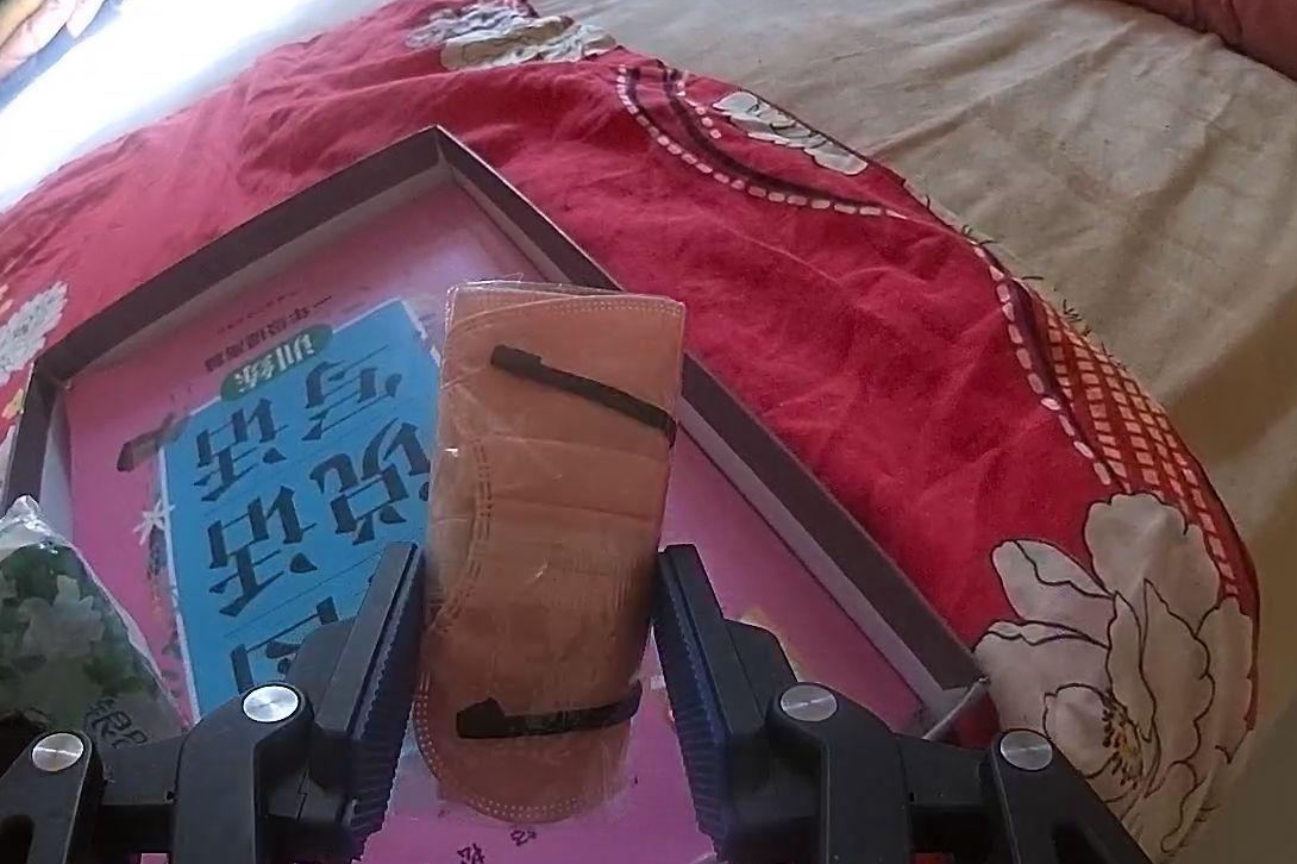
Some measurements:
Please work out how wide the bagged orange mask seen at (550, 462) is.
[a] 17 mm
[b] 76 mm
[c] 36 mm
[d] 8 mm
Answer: c
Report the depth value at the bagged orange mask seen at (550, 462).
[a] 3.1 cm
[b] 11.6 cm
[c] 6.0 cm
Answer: b
